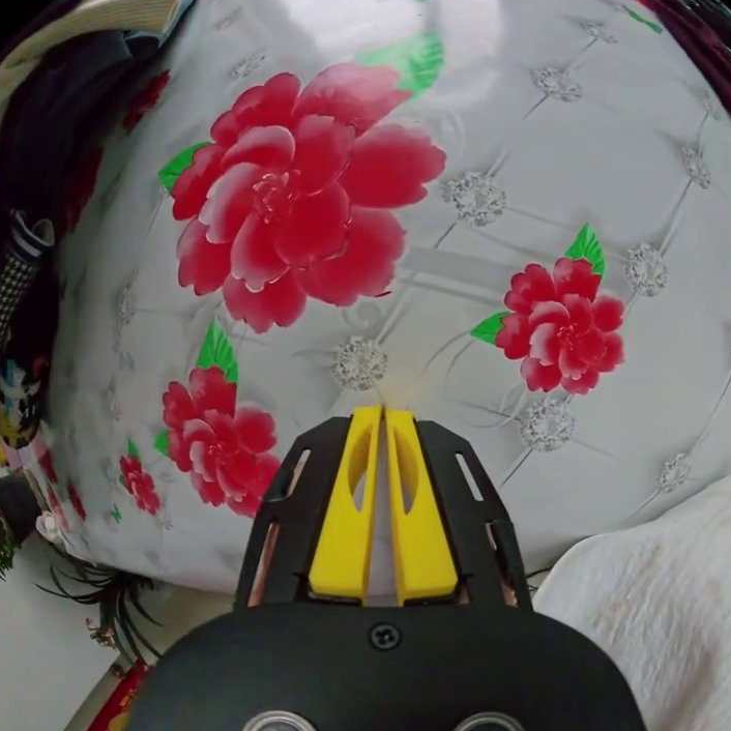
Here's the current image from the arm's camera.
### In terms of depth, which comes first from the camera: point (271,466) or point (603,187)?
Point (603,187)

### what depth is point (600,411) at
Roughly 5.8 inches

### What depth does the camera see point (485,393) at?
Roughly 6.6 inches

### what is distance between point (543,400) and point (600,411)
Roughly 1.7 inches

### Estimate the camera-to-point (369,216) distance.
Roughly 6.7 inches

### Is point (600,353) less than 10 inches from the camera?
Yes

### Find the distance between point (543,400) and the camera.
Roughly 6.2 inches

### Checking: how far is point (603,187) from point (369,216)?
Roughly 6.0 inches

